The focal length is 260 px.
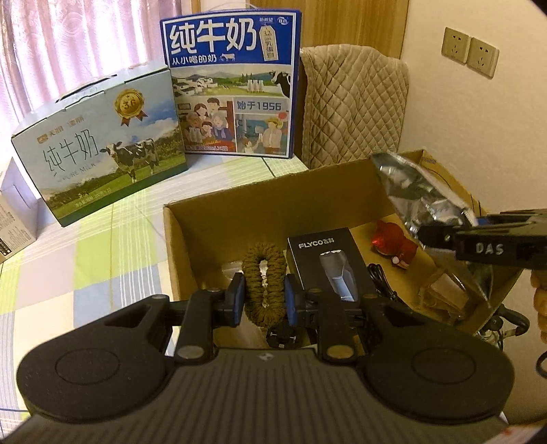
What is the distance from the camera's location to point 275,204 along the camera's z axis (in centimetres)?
26.9

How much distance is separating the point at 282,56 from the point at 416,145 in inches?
23.03

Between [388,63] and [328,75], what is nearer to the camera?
[328,75]

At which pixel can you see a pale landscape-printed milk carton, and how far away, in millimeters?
(99, 150), 328 millimeters

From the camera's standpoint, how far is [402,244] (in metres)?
0.310

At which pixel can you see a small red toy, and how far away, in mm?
[393, 243], 309 mm

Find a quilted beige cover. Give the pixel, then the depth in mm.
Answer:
[356,102], 575 mm

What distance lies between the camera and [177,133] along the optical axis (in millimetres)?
397

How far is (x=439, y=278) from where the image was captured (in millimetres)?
270

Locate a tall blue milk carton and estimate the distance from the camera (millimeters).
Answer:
(232, 85), 383 millimeters

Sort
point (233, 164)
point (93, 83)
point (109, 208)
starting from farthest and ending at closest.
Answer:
point (233, 164) > point (109, 208) > point (93, 83)

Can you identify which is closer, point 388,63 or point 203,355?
point 203,355

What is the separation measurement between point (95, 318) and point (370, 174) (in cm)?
39.9

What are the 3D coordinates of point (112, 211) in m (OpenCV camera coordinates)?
(-0.270, -0.013, 0.389)

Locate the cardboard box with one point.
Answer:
[212, 219]

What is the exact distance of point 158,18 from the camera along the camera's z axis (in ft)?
2.645

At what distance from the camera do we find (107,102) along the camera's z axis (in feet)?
0.950

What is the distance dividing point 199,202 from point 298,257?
0.410 feet

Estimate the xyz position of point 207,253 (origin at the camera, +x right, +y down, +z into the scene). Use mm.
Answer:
(-68, 40, 286)

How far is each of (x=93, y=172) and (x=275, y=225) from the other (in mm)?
306

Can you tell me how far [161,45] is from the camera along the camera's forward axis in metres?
0.917

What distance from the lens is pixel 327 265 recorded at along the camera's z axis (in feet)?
0.905
